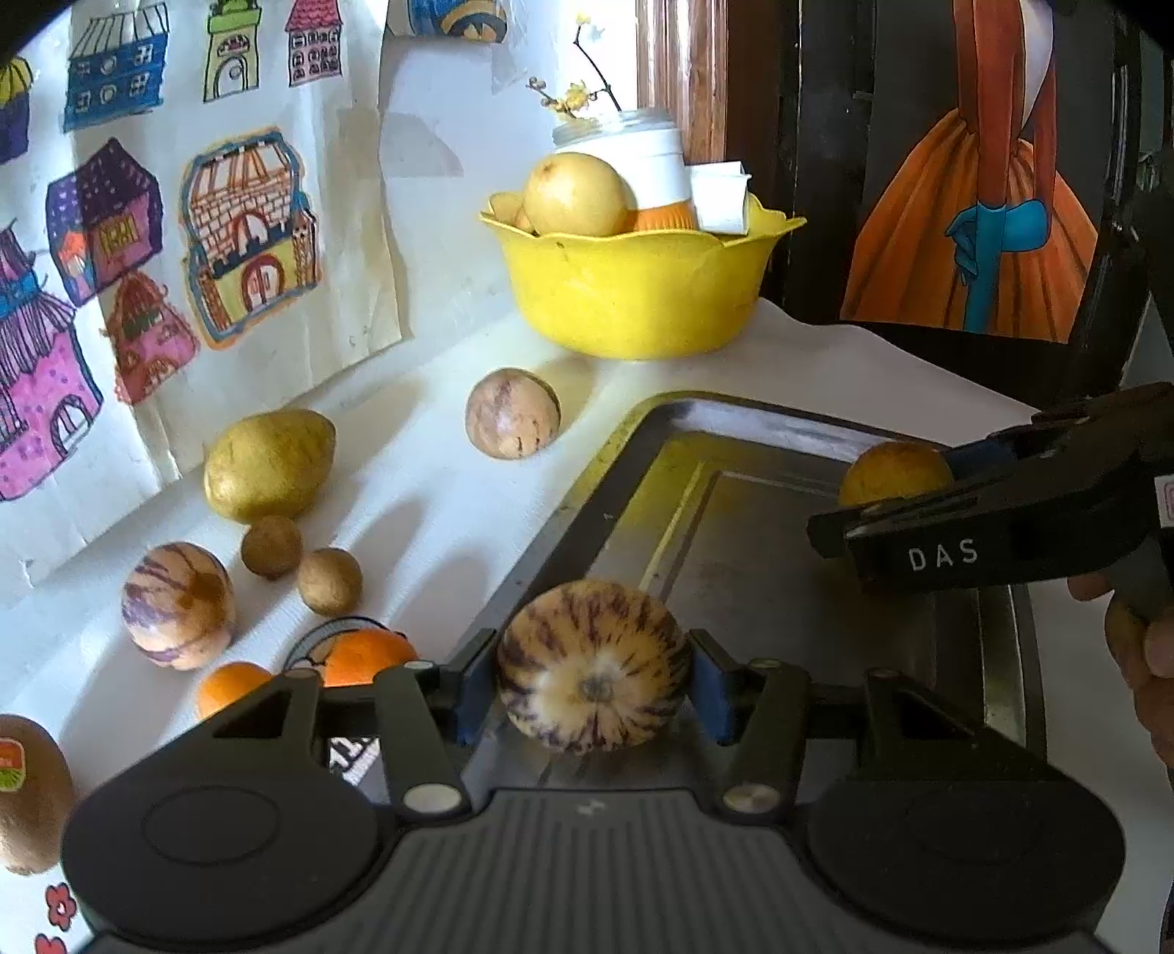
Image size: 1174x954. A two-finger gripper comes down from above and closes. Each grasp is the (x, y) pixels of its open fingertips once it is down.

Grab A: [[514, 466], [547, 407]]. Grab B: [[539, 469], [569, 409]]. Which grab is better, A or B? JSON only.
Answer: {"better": "A", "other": "slips"}

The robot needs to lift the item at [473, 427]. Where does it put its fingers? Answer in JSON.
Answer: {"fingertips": [[451, 434], [581, 430]]}

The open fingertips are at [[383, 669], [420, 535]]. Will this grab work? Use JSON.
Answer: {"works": false, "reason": "misses"}

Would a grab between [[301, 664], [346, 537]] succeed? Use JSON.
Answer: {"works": true}

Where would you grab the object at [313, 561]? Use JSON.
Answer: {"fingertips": [[286, 623], [387, 567]]}

